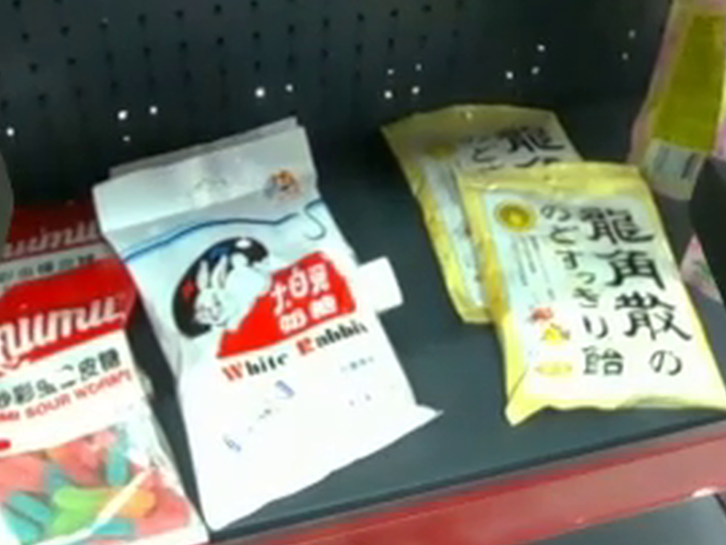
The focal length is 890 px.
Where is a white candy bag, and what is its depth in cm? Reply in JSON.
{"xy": [217, 222], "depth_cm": 54.8}
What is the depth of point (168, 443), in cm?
48.8
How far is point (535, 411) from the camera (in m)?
0.510
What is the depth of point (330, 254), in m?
0.534
